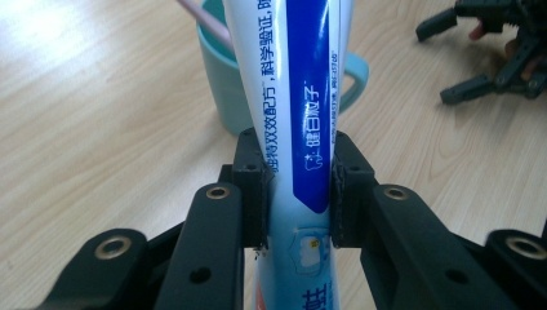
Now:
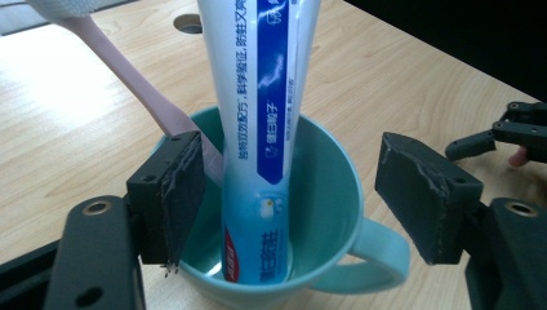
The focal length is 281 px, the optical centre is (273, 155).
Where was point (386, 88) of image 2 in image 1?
out of view
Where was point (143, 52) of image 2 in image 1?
out of view
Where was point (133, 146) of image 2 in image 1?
[162, 42]
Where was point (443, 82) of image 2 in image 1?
out of view
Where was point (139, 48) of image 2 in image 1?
out of view
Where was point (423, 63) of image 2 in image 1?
out of view
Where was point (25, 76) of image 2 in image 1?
out of view
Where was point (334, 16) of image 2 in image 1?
out of view
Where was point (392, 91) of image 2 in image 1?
out of view
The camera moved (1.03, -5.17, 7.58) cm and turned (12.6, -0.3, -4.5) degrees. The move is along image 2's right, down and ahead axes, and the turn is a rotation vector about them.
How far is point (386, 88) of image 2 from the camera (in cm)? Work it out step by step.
Same point in image 1: out of view, so can't triangulate
Depth by eye ≈ 33.3 cm
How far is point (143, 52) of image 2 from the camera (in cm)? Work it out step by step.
Same point in image 1: out of view, so can't triangulate
Depth by eye ≈ 30.6 cm
